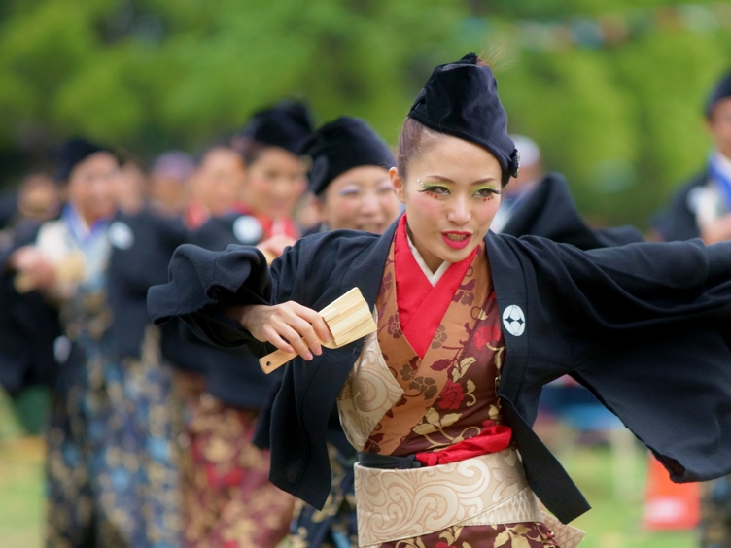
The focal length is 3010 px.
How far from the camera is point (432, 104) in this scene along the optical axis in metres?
7.13

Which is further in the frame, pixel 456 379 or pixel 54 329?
pixel 54 329

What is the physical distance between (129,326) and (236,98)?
654 inches

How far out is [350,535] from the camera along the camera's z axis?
9.13 meters

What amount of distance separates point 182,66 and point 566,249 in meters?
26.3

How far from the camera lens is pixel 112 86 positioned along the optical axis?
111 ft

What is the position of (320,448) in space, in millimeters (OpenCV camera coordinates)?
(-112, 434, 7487)

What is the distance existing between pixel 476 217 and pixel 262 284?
52 cm

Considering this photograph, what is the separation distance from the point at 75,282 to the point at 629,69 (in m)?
17.6

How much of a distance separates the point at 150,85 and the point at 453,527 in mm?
27670

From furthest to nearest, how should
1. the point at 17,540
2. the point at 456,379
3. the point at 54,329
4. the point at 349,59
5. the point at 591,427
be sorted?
1. the point at 349,59
2. the point at 591,427
3. the point at 17,540
4. the point at 54,329
5. the point at 456,379

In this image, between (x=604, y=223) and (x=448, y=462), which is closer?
(x=448, y=462)

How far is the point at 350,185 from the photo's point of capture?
9738 mm

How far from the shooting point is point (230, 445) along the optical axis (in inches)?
460

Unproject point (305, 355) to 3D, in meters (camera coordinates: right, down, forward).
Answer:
(-0.13, 0.18, 6.72)

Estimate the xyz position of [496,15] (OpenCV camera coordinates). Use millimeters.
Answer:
(1370, -2715, 31588)

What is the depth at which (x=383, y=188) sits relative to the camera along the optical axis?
9.76 meters

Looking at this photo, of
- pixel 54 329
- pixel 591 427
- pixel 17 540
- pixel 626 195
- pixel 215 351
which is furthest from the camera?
pixel 626 195

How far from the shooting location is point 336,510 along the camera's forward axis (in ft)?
30.2

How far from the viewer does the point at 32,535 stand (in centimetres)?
2017

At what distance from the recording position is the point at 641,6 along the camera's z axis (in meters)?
30.5

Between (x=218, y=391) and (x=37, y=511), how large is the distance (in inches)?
424

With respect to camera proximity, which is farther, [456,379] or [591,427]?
[591,427]
